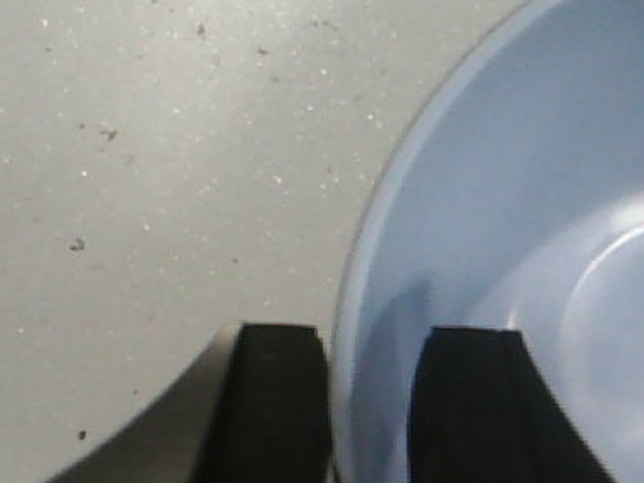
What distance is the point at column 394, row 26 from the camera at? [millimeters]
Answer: 171 millimetres
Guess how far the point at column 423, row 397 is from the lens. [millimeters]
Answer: 99 millimetres
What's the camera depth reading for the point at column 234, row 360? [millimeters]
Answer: 107 millimetres
